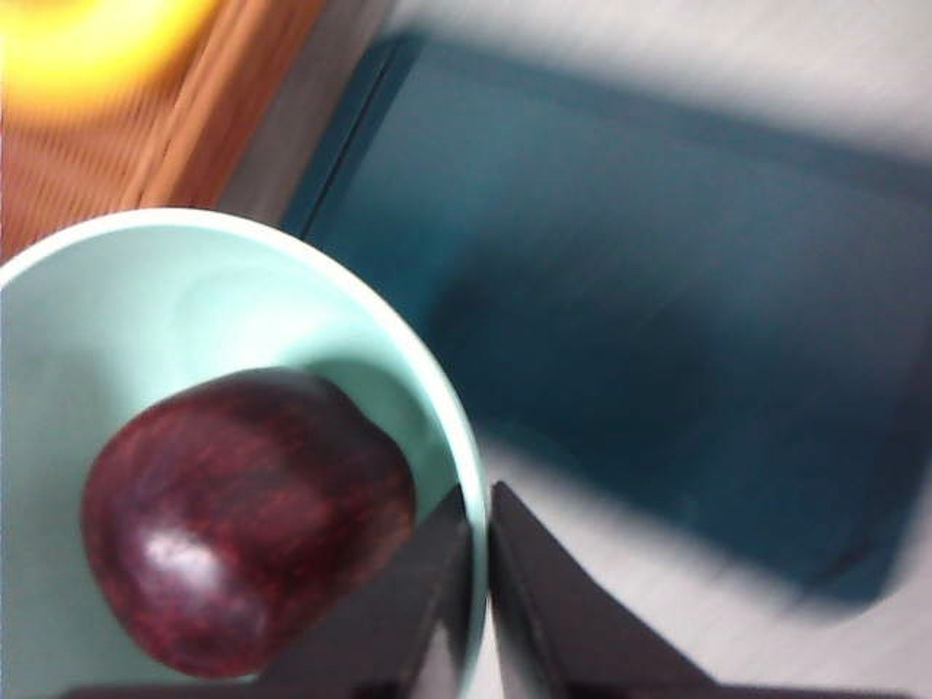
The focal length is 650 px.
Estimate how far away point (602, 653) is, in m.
0.070
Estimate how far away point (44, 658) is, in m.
0.135
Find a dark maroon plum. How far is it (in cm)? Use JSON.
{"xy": [243, 517], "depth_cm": 10.9}
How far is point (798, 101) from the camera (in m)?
0.250
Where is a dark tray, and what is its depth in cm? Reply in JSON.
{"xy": [669, 364], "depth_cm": 24.0}
